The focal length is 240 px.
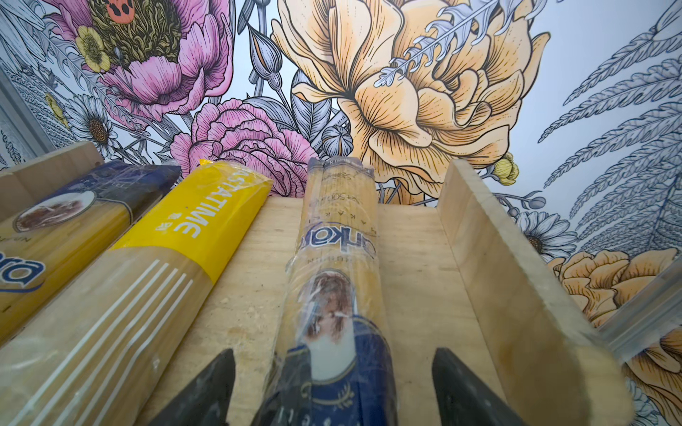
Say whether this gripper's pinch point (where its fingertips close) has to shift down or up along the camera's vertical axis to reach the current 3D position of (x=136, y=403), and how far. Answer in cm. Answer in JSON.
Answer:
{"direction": "down", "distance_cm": 2.7}

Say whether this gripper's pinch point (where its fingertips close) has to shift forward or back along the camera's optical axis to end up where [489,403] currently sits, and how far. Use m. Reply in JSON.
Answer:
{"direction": "back", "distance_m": 0.030}

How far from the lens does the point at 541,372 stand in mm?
102

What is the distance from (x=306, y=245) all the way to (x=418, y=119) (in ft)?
0.897

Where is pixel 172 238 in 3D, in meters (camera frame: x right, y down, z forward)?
(-0.108, 0.008, 0.159)

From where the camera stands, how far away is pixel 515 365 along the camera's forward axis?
0.118 m

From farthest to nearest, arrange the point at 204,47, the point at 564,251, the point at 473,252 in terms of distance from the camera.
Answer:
the point at 564,251 → the point at 204,47 → the point at 473,252

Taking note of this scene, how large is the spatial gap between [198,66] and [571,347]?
49.3 cm

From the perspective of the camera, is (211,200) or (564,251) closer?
(211,200)

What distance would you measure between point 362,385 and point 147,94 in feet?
1.770

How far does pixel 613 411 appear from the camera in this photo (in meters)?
0.080

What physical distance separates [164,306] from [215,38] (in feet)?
1.209

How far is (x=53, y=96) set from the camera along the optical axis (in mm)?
460

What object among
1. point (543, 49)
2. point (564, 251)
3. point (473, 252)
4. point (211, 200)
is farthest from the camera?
point (564, 251)

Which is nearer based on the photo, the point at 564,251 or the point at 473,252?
the point at 473,252

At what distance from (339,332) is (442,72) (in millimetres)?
327

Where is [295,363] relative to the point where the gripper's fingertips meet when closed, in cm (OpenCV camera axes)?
(-1.5, 0.2, 0.3)

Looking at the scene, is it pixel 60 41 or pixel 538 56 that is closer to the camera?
pixel 538 56

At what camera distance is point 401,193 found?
403 millimetres

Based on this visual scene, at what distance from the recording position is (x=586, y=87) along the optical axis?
0.907 feet

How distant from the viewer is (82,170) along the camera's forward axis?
0.248 meters

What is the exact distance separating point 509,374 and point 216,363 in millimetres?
138

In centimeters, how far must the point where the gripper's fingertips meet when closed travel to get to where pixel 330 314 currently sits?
2.2

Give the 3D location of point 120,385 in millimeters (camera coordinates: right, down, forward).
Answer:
(-95, 66, 105)

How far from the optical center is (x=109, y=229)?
197 mm

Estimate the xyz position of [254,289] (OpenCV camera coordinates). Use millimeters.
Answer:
(-58, 43, 173)

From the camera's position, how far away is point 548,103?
292mm
